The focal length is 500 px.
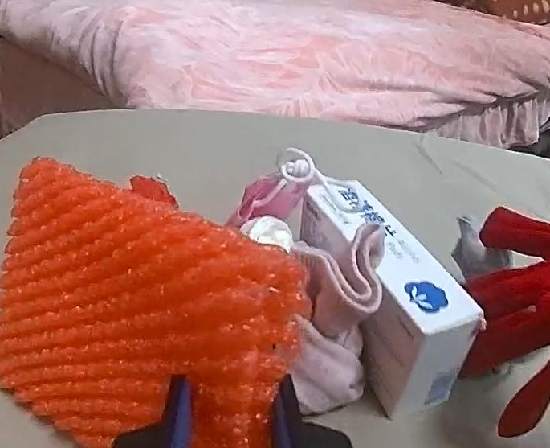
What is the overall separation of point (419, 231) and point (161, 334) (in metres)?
0.226

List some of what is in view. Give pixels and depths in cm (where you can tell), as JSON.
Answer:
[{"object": "orange foam net", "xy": [132, 308]}, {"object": "white tissue box", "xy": [389, 292], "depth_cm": 18.4}, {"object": "pink bed", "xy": [309, 43], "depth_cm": 71.3}]

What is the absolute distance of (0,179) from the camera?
0.369 metres

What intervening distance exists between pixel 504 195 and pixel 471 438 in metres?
0.237

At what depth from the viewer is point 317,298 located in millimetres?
187

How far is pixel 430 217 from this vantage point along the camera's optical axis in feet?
1.093

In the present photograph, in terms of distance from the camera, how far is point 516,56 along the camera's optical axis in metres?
0.992

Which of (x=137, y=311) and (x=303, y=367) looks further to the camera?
(x=303, y=367)

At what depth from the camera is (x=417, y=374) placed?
179 millimetres

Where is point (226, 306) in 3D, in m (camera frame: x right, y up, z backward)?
(-0.012, -0.020, -0.119)

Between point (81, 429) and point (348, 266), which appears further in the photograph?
point (348, 266)

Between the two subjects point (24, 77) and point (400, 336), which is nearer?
point (400, 336)

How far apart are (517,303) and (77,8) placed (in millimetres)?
958

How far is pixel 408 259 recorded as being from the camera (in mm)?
200

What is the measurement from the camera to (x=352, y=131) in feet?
1.484

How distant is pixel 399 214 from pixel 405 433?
17.6 centimetres

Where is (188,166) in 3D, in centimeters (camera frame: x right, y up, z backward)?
(-6.7, 4.6, -38.1)

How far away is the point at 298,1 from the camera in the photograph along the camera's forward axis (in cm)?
113.7
